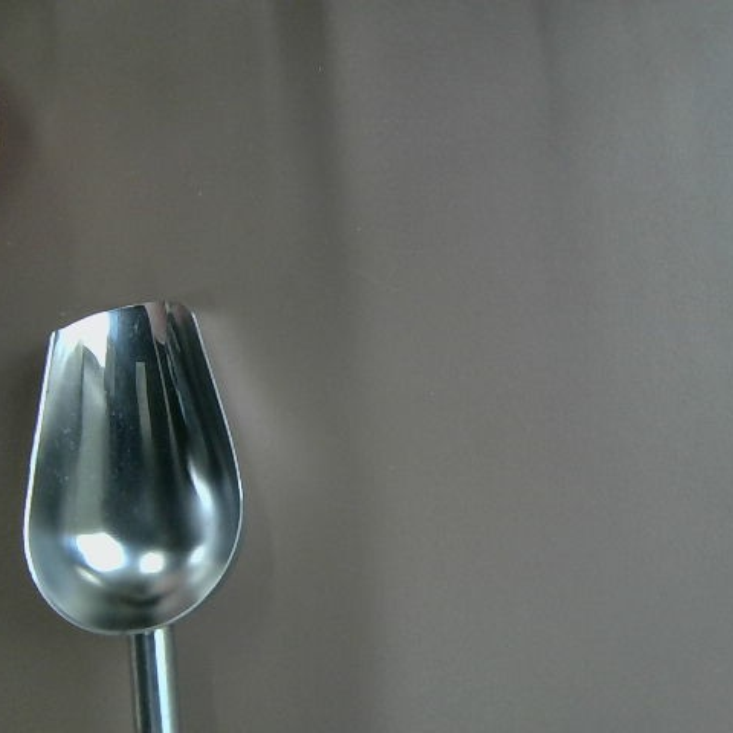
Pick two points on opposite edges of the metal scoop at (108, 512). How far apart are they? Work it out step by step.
True size ≈ 9.8 cm
Edge pixels: (26, 504), (242, 526)
Size in the image = √((242 - 26)² + (526 - 504)²) = 217 px
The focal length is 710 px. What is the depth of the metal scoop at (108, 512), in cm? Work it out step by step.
Distance = focal length · true size / size in the image = 710 · 9.8 / 217 = 32.1 cm
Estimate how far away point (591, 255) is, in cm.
33.2
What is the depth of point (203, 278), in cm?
34.3
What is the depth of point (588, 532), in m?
0.328
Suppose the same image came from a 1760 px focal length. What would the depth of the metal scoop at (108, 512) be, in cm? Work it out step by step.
Distance = focal length · true size / size in the image = 1760 · 9.8 / 217 = 79.5 cm
